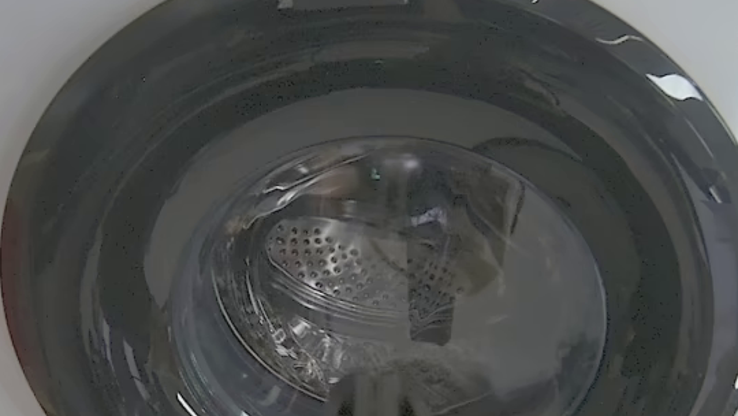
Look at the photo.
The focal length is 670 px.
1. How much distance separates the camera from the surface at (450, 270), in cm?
approximately 48 centimeters
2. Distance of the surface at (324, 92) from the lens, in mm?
approximately 377 millimeters
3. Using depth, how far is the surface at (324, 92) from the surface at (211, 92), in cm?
approximately 6 centimeters
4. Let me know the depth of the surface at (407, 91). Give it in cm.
approximately 37 centimeters
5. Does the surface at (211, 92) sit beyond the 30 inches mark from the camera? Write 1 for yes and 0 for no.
0
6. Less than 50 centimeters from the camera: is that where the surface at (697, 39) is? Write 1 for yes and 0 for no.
1
